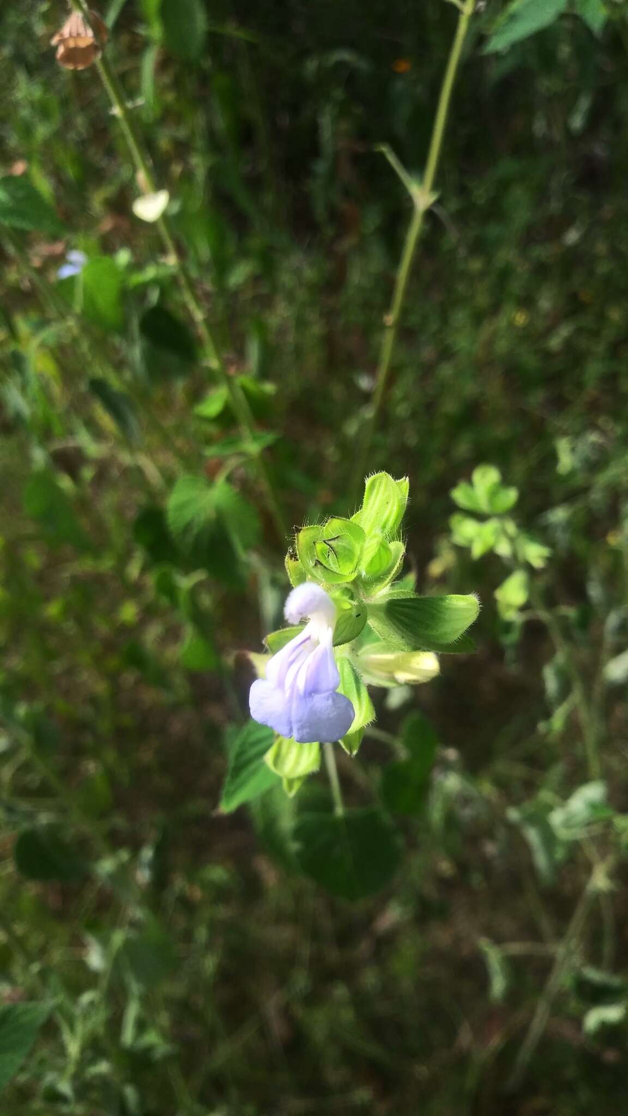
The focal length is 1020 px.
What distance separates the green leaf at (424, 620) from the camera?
Close to 5.2 inches.
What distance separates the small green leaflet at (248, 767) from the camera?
Close to 6.7 inches.
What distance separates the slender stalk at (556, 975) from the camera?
Close to 10.5 inches.
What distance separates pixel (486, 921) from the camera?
Close to 12.4 inches.
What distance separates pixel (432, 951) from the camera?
Close to 12.3 inches.
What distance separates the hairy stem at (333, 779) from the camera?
Close to 7.1 inches.
